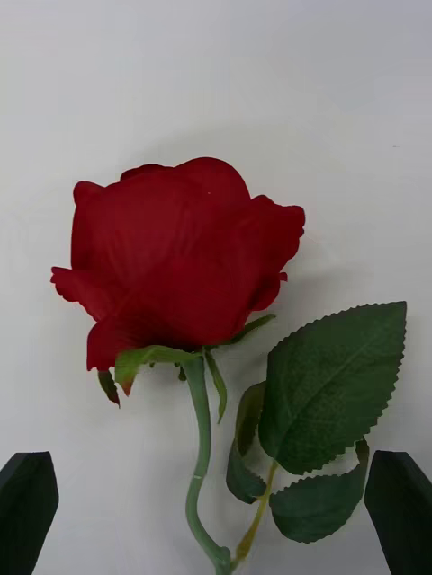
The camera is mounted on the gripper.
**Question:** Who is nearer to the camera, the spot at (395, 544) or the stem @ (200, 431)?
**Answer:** the spot at (395, 544)

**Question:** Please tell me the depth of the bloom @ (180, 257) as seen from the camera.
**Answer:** 0.098 meters

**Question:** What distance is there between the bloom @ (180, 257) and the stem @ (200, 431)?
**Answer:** 0.085 meters

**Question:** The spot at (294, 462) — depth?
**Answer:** 0.120 meters

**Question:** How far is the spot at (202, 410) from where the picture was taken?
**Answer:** 0.141 meters

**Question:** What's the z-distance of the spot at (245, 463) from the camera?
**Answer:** 0.154 meters

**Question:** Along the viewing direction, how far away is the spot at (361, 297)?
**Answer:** 0.153 meters

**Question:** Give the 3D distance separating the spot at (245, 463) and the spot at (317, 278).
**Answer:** 0.087 meters

